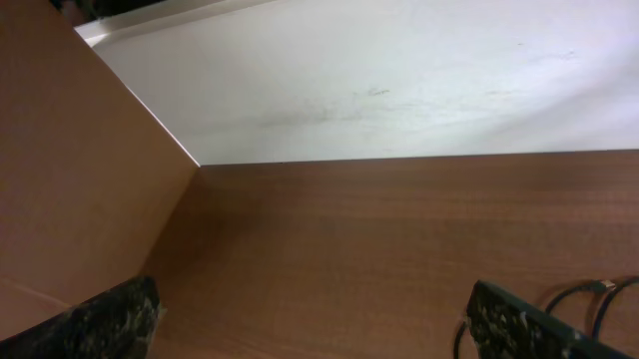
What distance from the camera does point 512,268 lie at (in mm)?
485

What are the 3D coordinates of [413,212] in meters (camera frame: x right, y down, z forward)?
(0.173, 0.060, 0.599)

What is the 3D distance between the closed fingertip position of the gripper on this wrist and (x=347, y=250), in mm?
507

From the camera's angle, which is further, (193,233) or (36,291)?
(193,233)

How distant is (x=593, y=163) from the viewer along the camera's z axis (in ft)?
1.815

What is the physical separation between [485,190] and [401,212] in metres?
0.154

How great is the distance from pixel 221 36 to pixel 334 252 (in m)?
0.432

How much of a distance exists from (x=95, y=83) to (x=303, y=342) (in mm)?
637

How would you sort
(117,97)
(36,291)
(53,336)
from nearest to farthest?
(53,336) < (36,291) < (117,97)

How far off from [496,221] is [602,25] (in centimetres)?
30.5

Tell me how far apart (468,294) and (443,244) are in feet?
0.292

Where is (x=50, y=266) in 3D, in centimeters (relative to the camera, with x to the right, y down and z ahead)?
(-47.1, 15.1, 55.9)

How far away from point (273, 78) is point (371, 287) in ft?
1.352

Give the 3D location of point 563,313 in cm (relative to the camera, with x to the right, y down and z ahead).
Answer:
(32.7, 17.9, 43.1)

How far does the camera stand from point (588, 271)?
0.452 m

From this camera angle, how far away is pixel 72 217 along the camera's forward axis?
59.5cm

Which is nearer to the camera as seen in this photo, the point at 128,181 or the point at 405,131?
the point at 405,131

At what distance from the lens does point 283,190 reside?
0.736 metres

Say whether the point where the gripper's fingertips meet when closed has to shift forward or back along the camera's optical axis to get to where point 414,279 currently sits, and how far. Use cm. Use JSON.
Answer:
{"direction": "forward", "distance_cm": 42.4}

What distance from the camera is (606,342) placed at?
0.399m

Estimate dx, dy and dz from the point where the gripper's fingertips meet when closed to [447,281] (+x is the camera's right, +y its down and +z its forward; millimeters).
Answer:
(200, 124, 407)

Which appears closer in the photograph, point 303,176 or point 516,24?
point 516,24

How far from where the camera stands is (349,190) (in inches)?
26.67

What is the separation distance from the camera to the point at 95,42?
2.095 feet

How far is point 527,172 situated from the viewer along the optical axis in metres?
0.581

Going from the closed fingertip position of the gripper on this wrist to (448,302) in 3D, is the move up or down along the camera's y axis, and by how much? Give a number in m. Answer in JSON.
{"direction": "down", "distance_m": 0.150}

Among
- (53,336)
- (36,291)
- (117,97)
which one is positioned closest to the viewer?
(53,336)
